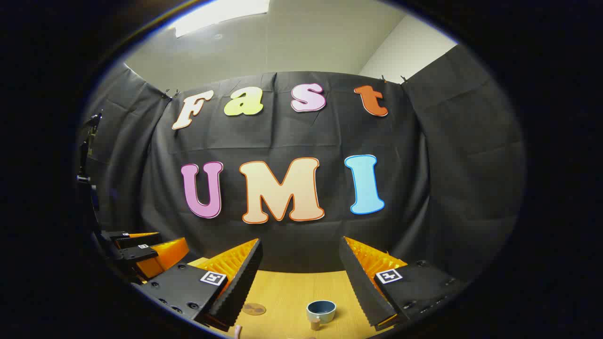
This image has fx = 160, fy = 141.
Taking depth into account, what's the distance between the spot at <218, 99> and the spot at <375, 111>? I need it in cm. Roughly 89.2 cm in a straight line.
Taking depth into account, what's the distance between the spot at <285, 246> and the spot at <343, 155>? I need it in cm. Roughly 54.0 cm in a straight line.
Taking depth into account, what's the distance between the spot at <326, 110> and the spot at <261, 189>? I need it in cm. Roughly 55.4 cm in a straight line.
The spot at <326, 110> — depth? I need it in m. Its depth is about 0.729 m.
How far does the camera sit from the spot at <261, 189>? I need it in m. Estimated at 0.620 m.
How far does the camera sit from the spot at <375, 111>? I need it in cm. The spot at <375, 111> sits about 73.9 cm away.
